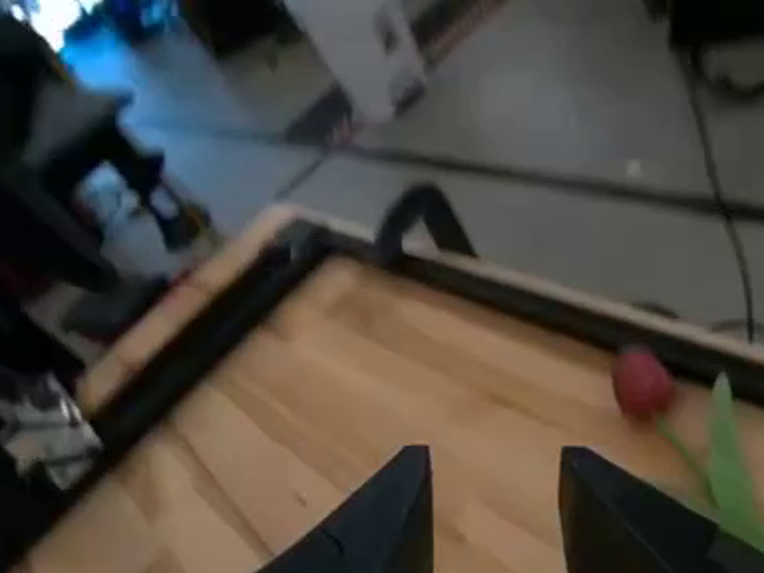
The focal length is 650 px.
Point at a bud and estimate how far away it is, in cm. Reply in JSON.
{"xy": [643, 382], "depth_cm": 38.1}
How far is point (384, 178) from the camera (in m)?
2.546
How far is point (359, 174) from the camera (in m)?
2.660
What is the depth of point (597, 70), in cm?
242.0
